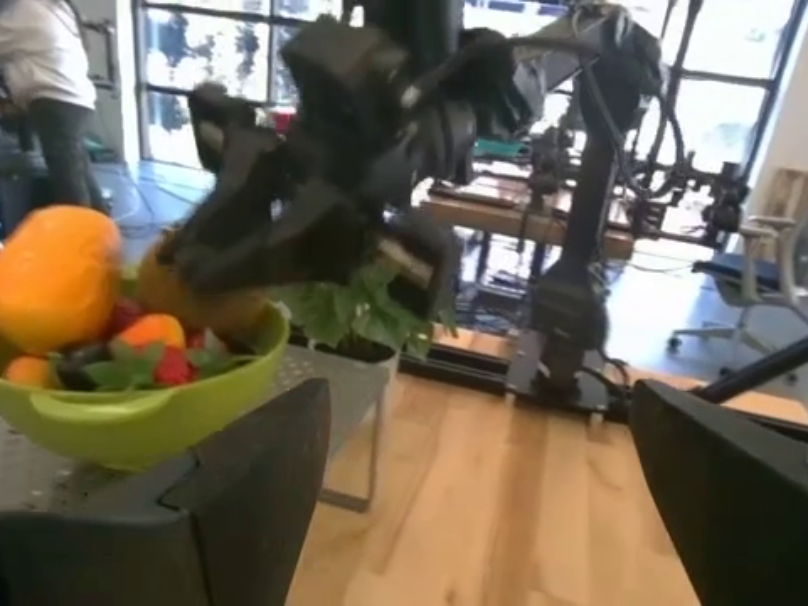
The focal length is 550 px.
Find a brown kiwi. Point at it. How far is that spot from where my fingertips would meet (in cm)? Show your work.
Where the fingertips would meet: pixel (491, 403), depth ≈ 11.0 cm
Brown kiwi: pixel (226, 313), depth ≈ 30.4 cm
Ahead = object depth - fingertip depth = 30.4 - 11.0 = 19.4 cm
Right of the fingertips ≈ -13.0 cm
Down from the fingertips ≈ -1.6 cm
Distance = √(ahead² + right² + down²) = √(19.4² + (-13.0)² + (-1.6)²) = 23.4 cm
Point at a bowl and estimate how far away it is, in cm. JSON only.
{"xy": [122, 430], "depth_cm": 23.1}
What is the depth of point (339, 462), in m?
0.536
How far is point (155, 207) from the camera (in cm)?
384.4
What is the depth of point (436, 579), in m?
0.418
